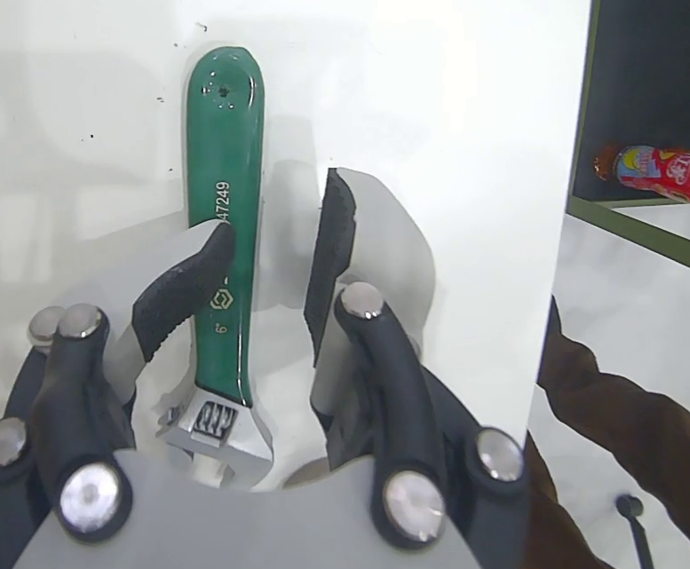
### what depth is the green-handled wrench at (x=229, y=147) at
approx. 10.6 cm

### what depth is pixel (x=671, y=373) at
approx. 113.3 cm

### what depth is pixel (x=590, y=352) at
approx. 86.9 cm

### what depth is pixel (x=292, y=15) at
approx. 10.1 cm

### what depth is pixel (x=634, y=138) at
approx. 69.3 cm

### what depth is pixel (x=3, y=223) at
approx. 10.9 cm

